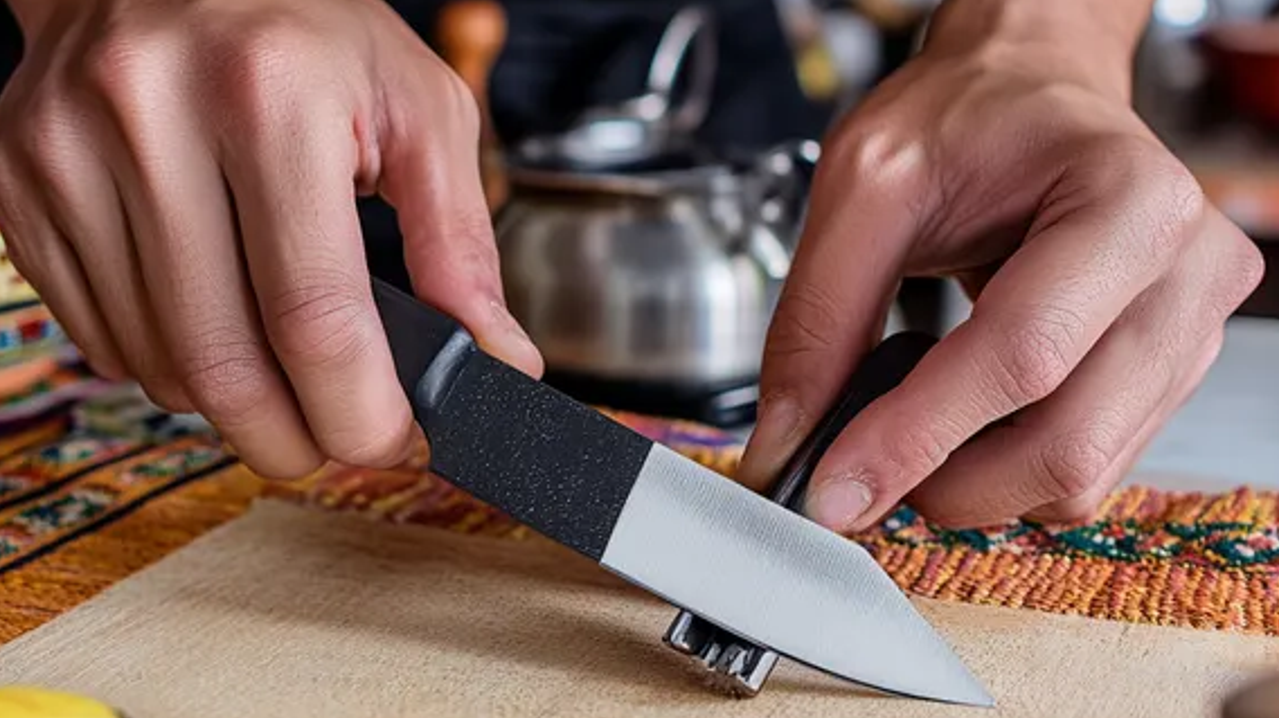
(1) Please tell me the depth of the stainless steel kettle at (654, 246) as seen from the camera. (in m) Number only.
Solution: 0.883
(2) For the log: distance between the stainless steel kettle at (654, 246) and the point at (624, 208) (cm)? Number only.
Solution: 1.7
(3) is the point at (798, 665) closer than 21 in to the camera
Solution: No.
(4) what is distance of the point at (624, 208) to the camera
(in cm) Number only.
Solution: 88.9
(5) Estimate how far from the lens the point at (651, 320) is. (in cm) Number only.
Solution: 88.4
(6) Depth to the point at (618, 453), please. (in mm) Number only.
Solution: 715
